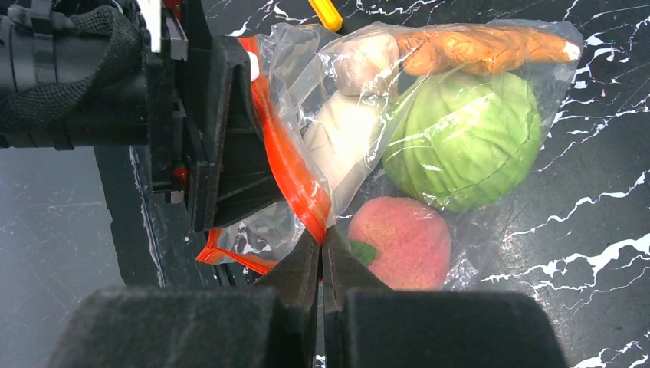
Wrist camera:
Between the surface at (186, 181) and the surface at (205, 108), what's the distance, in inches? The straight-line distance between the surface at (186, 181) and the surface at (205, 108) is 1.9 in.
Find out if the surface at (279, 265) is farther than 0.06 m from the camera yes
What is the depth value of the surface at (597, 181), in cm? Relative to the camera, the surface at (597, 181) sits at a depth of 23.4 cm.
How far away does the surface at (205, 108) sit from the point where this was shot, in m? The distance from the camera to the surface at (205, 108) is 0.151 m.
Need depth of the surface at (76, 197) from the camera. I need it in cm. From the viewpoint of this photo, the surface at (76, 197) is 40.7 cm away.
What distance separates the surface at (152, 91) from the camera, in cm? From the viewpoint of this photo, the surface at (152, 91) is 14.3 cm away.
